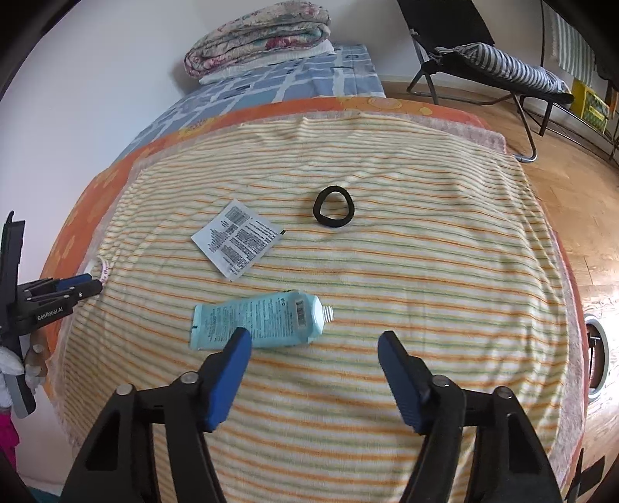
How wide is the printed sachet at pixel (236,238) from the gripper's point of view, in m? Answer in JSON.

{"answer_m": 0.059}

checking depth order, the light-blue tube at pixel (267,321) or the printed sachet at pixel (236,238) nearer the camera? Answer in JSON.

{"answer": "light-blue tube"}

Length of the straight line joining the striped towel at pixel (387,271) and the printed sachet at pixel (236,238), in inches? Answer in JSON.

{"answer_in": 5.0}

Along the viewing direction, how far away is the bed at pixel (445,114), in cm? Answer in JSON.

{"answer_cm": 30.9}

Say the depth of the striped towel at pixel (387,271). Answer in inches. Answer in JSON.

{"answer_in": 6.5}

